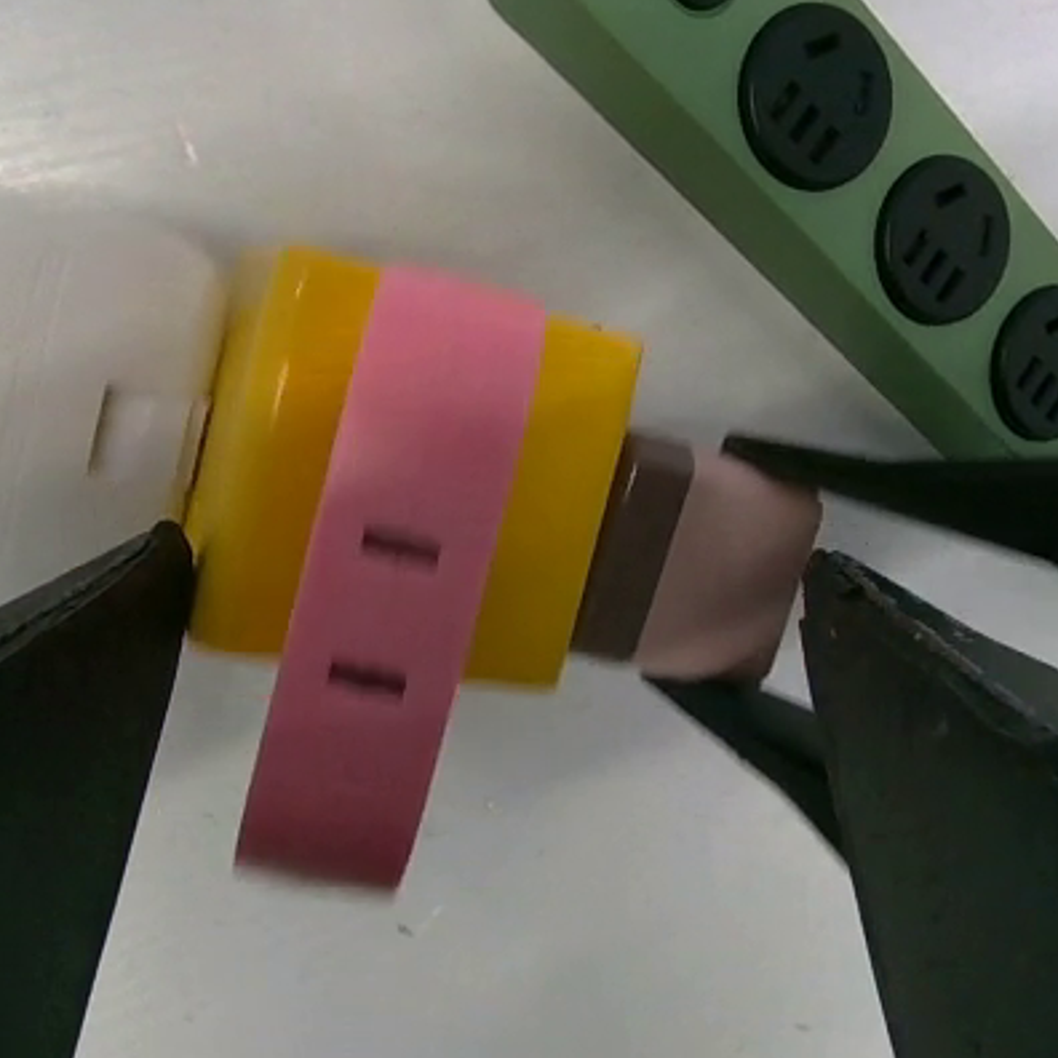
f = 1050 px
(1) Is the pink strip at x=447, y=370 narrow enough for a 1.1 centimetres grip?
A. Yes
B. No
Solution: B
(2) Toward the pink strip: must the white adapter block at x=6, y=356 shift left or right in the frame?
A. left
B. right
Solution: B
